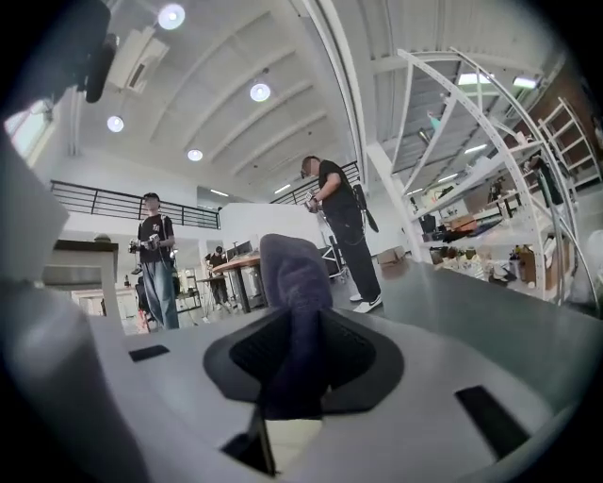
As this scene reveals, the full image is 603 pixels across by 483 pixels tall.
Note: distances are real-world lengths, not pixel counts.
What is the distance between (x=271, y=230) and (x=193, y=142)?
183.68 inches

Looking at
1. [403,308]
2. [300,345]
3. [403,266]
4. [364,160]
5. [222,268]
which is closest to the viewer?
[300,345]

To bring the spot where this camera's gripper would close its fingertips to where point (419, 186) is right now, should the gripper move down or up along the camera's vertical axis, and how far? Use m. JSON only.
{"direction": "up", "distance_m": 0.810}

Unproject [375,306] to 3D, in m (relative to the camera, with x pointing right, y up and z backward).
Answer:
(0.669, -0.635, -1.138)

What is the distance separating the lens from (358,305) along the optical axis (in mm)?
1317

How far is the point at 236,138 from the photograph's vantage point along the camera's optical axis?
4694 millimetres

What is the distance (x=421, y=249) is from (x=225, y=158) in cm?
739.2

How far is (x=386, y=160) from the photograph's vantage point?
2.190 meters

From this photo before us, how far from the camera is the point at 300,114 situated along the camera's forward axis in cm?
438.4

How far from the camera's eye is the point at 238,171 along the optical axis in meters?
6.410

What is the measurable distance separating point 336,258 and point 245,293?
1.744m

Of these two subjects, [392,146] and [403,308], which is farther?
[392,146]

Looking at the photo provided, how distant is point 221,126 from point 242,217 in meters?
3.458

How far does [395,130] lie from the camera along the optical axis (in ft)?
7.475

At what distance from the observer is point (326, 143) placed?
239.65 inches

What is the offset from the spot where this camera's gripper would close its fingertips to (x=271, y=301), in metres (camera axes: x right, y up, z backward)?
(-0.018, -0.001, -0.005)

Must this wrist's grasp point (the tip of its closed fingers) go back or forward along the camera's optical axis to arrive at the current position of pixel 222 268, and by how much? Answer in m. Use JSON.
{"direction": "forward", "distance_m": 1.206}

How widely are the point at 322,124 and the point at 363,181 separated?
3080 mm

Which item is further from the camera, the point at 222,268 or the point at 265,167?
the point at 265,167

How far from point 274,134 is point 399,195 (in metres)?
5.407

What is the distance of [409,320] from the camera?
0.716 metres

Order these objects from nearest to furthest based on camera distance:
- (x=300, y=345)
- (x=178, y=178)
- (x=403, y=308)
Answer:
1. (x=300, y=345)
2. (x=403, y=308)
3. (x=178, y=178)

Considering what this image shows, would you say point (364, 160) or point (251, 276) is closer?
point (251, 276)

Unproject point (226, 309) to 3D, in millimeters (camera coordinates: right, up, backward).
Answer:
(-1577, -1531, -2568)

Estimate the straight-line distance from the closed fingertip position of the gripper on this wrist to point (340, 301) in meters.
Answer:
1.735

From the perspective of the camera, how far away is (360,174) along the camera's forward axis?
4128 mm

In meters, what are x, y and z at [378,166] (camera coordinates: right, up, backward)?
(1.424, 1.311, -2.318)
